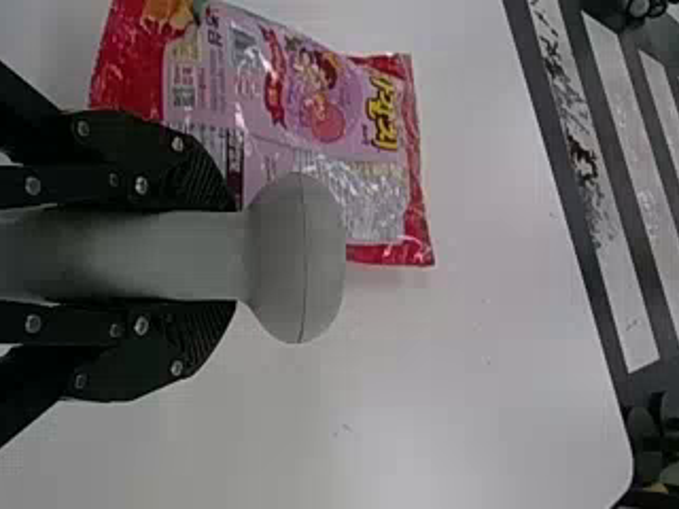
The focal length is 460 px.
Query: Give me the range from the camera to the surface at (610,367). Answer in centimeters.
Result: 199.4 cm
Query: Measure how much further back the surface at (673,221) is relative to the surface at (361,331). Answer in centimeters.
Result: 262.2 cm
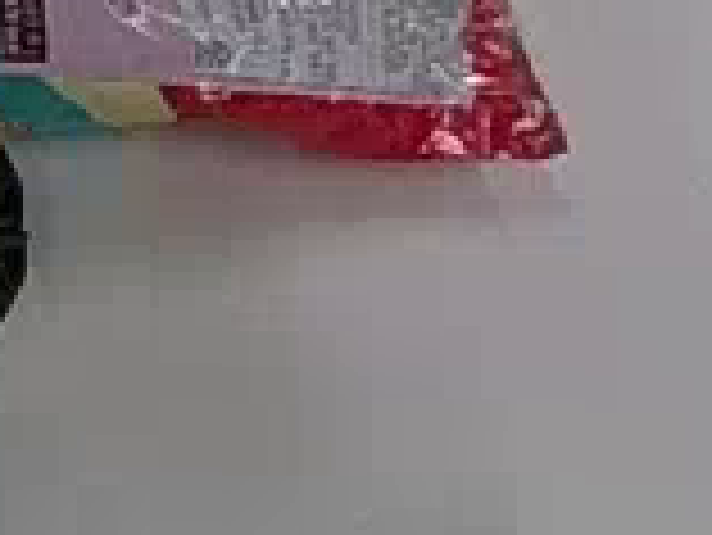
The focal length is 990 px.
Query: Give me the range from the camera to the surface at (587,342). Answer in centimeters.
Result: 31.9 cm
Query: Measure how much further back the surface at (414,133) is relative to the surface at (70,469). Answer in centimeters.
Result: 6.1 cm
